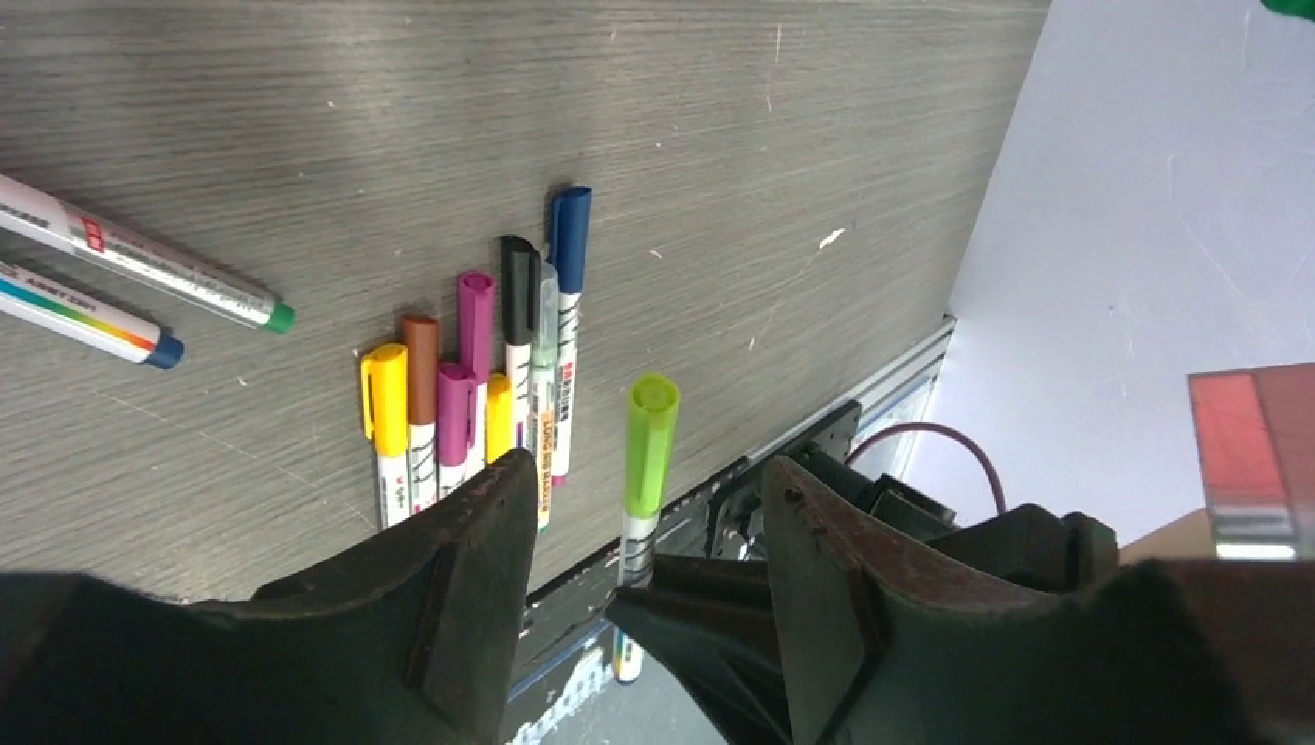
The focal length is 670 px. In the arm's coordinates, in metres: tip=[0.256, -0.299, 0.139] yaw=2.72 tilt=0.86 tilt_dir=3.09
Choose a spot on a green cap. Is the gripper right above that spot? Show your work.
Green cap: pixel (655, 395)
Going straight down, the gripper lands at: (373, 290)
Error right in the picture ≈ 0.011 m
Error up in the picture ≈ 0.007 m (measured parallel to the ground, though from here the point appears below the landing spot)
Picture right, in the arm's axes = (cos(yaw), sin(yaw)) = (cos(2.72), sin(2.72)) = (-0.912, 0.409)
Picture up, in the arm's axes = (-sin(yaw), cos(yaw)) = (-0.409, -0.912)
Move = error right × picture right + error up × picture up = 0.011 × (-0.912, 0.409) + 0.007 × (-0.409, -0.912) = (-0.013, -0.002) m
Target = tip + move = (0.256, -0.299) + (-0.013, -0.002) = (0.243, -0.301) m
Distance to move = √((-0.013)² + (-0.002)²) = 0.013 m
Lined up (within 0.02 m)? 0.013 < 0.02, so yes
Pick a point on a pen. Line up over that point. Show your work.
Pen: pixel (42, 218)
Going straight down, the gripper lands at: (373, 290)
Error right in the picture ≈ -0.070 m
Error up in the picture ≈ 0.045 m
Picture right, in the arm's axes = (cos(yaw), sin(yaw)) = (cos(2.72), sin(2.72)) = (-0.912, 0.409)
Picture up, in the arm's axes = (-sin(yaw), cos(yaw)) = (-0.409, -0.912)
Move = error right × picture right + error up × picture up = -0.070 × (-0.912, 0.409) + 0.045 × (-0.409, -0.912) = (0.045, -0.070) m
Target = tip + move = (0.256, -0.299) + (0.045, -0.070) = (0.301, -0.369) m
Distance to move = √(0.045² + (-0.070)²) = 0.083 m
Lined up before the move (within 0.02 m)? 0.083 ≥ 0.02, so no
